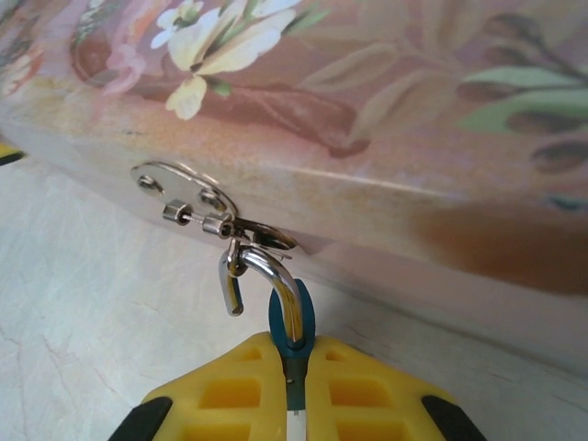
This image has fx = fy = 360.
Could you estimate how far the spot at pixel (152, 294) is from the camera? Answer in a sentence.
The z-distance from the camera to the spot at pixel (152, 294) is 15.8 cm.
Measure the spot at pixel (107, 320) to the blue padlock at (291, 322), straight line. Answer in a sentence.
The segment joining the spot at pixel (107, 320) and the blue padlock at (291, 322) has a length of 11.9 cm.
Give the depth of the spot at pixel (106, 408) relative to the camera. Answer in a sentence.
Relative to the camera, the spot at pixel (106, 408) sits at a depth of 14.2 cm.
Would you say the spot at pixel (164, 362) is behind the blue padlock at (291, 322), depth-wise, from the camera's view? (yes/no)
Yes
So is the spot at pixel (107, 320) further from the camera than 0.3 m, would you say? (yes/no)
No
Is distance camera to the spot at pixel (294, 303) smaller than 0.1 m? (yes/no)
Yes
